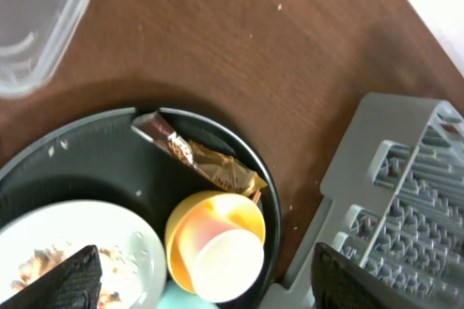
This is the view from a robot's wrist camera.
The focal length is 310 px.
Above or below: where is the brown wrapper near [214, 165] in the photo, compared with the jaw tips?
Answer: above
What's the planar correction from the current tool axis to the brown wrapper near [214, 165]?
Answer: 0.7 centimeters right, 9.0 centimeters down
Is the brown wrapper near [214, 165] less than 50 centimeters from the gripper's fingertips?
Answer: yes
